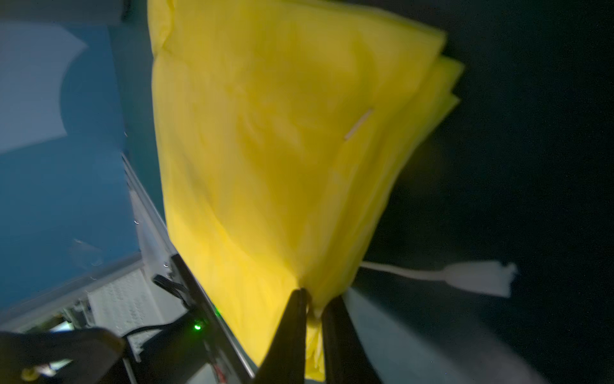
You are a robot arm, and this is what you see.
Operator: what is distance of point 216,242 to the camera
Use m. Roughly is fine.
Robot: Approx. 0.16 metres.
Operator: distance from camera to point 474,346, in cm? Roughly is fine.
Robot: Approx. 7 centimetres.
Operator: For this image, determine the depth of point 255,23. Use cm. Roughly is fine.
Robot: Approx. 9 centimetres.
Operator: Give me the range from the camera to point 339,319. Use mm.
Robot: Approx. 74 millimetres.
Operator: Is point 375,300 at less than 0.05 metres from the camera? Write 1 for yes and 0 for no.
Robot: 0
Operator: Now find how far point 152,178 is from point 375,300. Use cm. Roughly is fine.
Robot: Approx. 32 centimetres.
